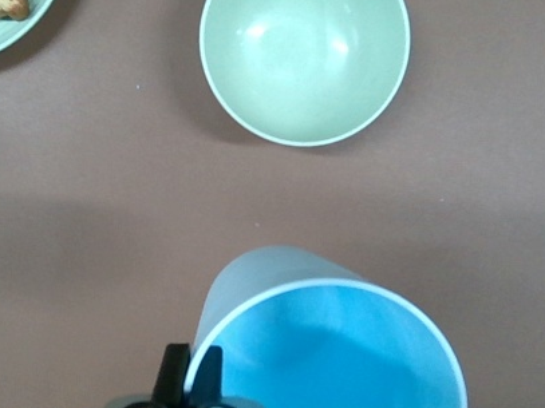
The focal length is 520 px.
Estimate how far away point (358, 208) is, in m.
0.397
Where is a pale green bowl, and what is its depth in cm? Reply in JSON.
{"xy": [305, 32], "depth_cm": 37.5}
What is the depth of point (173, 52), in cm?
38.0
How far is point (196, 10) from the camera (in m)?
0.377
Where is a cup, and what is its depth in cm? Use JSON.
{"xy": [320, 343], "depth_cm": 20.6}
